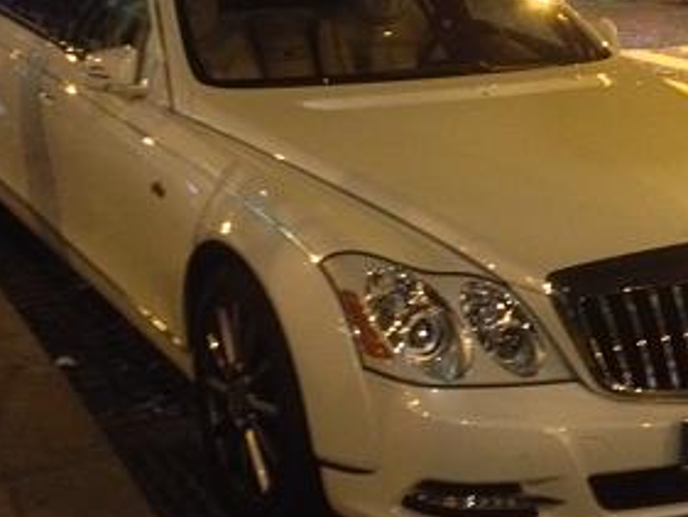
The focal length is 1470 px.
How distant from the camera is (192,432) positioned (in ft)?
15.8

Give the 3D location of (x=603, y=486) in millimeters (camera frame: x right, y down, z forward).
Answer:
(603, 530, 3416)

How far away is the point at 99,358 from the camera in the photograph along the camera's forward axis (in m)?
5.51

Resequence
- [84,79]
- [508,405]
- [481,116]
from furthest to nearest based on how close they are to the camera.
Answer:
[84,79] → [481,116] → [508,405]

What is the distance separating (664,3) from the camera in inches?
805

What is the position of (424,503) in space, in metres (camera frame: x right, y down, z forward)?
(0.19, 0.57, 3.46)

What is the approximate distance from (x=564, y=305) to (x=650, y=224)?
36 cm

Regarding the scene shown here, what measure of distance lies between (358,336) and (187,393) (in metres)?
1.78

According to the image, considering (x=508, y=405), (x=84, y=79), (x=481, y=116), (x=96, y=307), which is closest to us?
(x=508, y=405)

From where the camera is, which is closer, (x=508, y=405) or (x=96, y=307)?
(x=508, y=405)

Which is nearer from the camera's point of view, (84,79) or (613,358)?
(613,358)

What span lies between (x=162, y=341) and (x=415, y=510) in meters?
1.32

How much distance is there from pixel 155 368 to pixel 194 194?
1337 mm

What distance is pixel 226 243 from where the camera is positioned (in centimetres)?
395

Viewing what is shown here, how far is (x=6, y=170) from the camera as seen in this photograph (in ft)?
20.2

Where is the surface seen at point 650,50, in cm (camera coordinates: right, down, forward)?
(309, -210, 1456)

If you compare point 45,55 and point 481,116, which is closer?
point 481,116

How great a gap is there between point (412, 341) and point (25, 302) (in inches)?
122

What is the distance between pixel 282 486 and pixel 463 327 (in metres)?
0.70

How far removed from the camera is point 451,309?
3.41m

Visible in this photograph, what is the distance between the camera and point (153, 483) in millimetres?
4456

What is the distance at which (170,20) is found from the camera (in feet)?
15.6

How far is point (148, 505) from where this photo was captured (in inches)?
159
